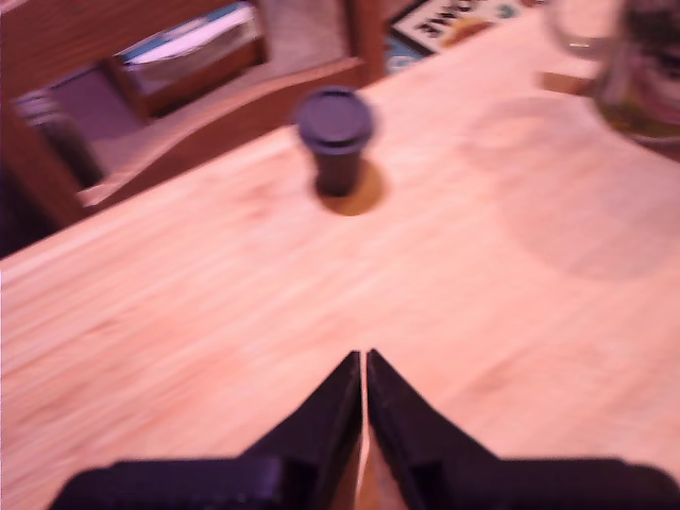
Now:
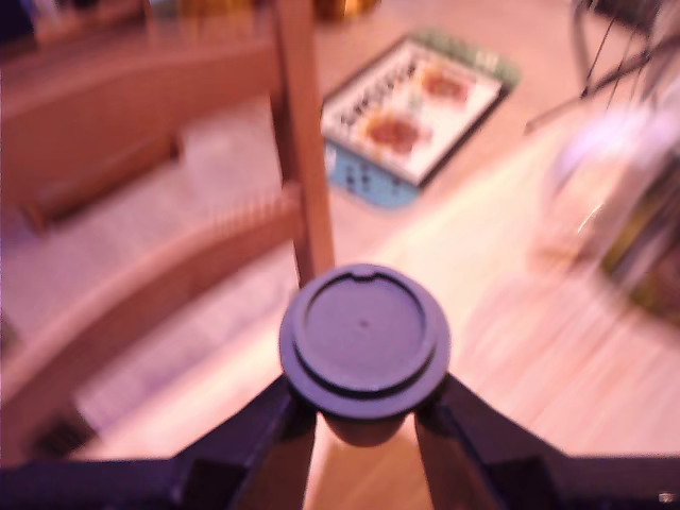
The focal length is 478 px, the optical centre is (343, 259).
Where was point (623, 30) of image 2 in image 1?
out of view
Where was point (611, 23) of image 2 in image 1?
out of view
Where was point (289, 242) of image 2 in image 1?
hidden
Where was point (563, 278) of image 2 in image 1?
[567, 96]
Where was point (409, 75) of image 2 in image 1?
out of view
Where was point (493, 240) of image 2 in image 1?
[511, 65]
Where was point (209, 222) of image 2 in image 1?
[282, 79]
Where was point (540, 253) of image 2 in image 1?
[551, 76]
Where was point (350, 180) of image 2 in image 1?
hidden
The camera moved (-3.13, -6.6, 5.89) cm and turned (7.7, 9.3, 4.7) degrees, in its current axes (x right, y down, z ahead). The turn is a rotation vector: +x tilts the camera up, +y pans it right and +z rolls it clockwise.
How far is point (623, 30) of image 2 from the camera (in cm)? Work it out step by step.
In image 1: out of view, so can't triangulate
Depth ≈ 187.9 cm
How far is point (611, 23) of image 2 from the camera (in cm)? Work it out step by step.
In image 1: out of view, so can't triangulate
Depth ≈ 182.9 cm
